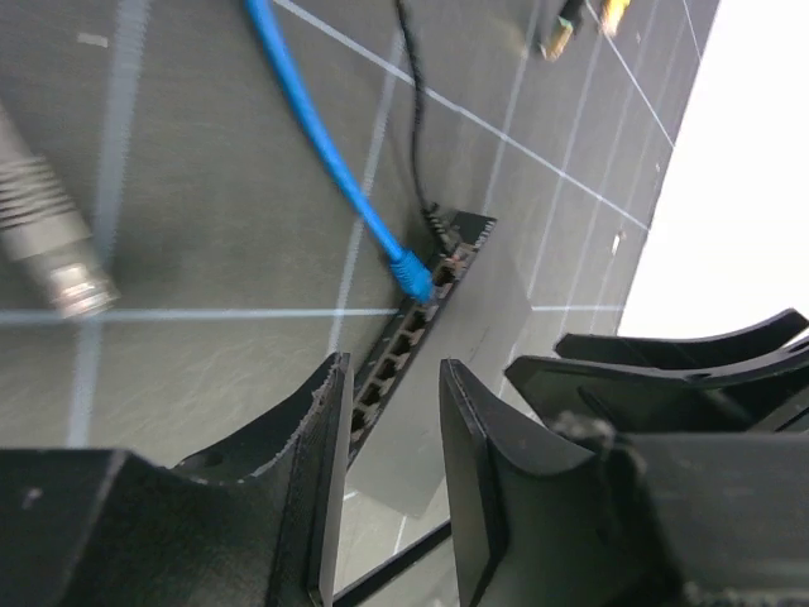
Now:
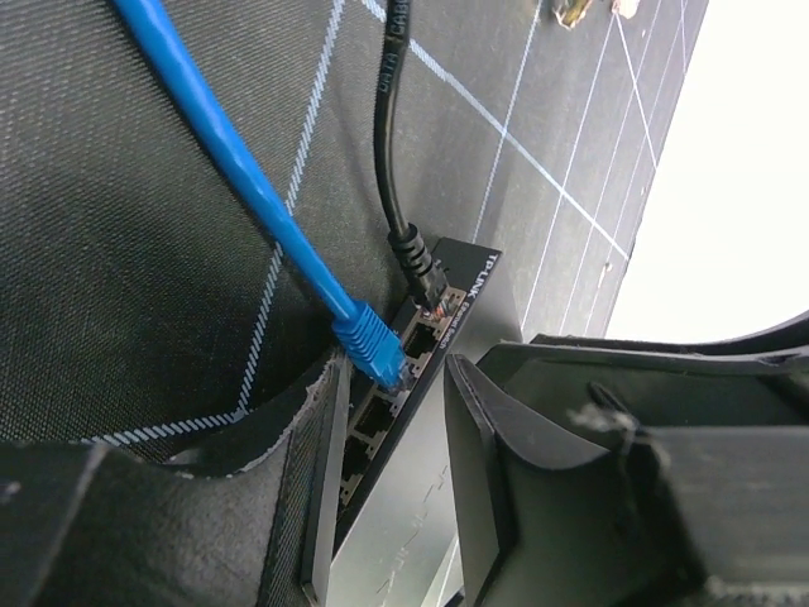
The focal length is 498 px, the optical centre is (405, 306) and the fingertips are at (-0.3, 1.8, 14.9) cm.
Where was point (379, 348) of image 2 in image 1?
[417, 277]
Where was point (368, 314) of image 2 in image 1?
[410, 256]
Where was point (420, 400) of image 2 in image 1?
[444, 313]
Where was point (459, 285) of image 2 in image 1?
[468, 240]
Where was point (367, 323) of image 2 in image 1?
[409, 261]
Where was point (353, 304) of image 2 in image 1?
[401, 250]
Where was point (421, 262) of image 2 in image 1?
[441, 226]
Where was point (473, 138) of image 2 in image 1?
[480, 144]
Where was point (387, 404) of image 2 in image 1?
[422, 314]
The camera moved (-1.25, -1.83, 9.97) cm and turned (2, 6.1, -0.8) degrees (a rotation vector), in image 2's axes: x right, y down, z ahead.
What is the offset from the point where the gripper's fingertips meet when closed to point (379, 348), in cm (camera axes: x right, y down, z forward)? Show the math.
Same point in image 1: (417, 277)
Lens distortion: small
Without the rotation = (417, 277) rotated by (-2, -6.1, 0.8) degrees = (364, 294)
Disparity in y = 294 − 348 = -54 px
Pixels from centre = 294 − 306 = -12 px
Depth = (focal length × move down − pixels from centre × move ahead) ÷ disparity = (498 × (-1.83) − (-12) × 9.97) ÷ (-54) = (-911.34 − (-119.64)) ÷ (-54) = -791.7 ÷ (-54) = 14.7 cm
Right of the camera = (x − centre x) × depth ÷ focal length = (379 − 405) × 14.7 ÷ 498 = -0.8 cm
Down from the camera = (y − centre y) × depth ÷ focal length = (348 − 306) × 14.7 ÷ 498 = 1.2 cm
From the fingertips = (right, down, depth) − fingertips = (-0.8, 1.2, 14.7) − (-0.3, 1.8, 14.9) = (-0.5, -0.6, -0.2) cm
Is that point where the fingertips would close? yes
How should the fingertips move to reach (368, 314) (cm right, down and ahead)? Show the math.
Same point in image 1: (410, 256)
Lens distortion: small
Without the rotation = (410, 256) rotated by (-2, -6.1, 0.8) degrees = (357, 273)
Disparity in y = 273 − 314 = -41 px
Pixels from centre = 273 − 306 = -33 px
Depth = (focal length × move down − pixels from centre × move ahead) ÷ disparity = (498 × (-1.83) − (-33) × 9.97) ÷ (-41) = (-911.34 − (-329.01)) ÷ (-41) = -582.33 ÷ (-41) = 14.2 cm
Right of the camera = (x − centre x) × depth ÷ focal length = (368 − 405) × 14.2 ÷ 498 = -1.1 cm
Down from the camera = (y − centre y) × depth ÷ focal length = (314 − 306) × 14.2 ÷ 498 = 0.2 cm
From the fingertips = (right, down, depth) − fingertips = (-1.1, 0.2, 14.2) − (-0.3, 1.8, 14.9) = (-0.8, -1.6, -0.7) cm
Is that point where the fingertips would close? maybe
